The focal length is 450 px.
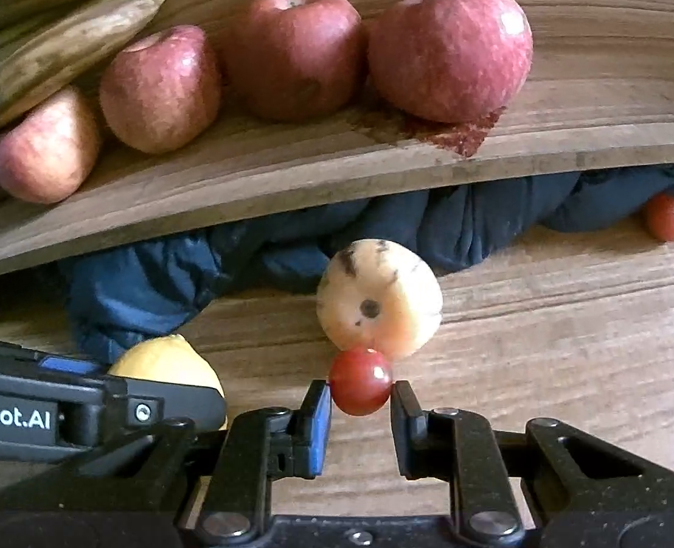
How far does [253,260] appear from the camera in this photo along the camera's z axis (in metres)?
0.22

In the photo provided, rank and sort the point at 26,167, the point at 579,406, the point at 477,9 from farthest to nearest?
the point at 26,167
the point at 579,406
the point at 477,9

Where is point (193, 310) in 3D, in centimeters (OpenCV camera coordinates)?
(-7.5, 1.8, 22.8)

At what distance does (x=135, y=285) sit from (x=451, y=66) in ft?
0.57

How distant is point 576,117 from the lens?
0.559ft

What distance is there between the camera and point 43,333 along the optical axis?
0.828 feet

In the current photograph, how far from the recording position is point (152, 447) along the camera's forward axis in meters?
0.08

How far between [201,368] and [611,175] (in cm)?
20.4

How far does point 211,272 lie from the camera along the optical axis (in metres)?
0.21

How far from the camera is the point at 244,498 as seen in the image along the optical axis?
6.2 cm

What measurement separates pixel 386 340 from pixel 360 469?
0.172 feet

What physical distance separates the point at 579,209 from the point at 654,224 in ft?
0.15

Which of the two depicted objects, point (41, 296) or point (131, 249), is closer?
point (131, 249)

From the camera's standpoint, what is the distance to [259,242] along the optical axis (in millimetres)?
204

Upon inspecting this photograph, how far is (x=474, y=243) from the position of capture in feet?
0.68

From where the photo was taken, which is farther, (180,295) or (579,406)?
(180,295)

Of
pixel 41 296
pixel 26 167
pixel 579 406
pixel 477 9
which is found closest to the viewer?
pixel 477 9

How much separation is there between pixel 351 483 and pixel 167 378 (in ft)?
0.27

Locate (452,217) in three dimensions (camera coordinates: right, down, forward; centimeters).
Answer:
(5.2, -2.6, 20.0)

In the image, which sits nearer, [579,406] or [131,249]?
[579,406]

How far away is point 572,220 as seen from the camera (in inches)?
8.09

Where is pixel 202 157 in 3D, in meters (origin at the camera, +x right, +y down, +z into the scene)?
(-0.064, -0.055, 0.206)

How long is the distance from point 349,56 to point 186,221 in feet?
0.32
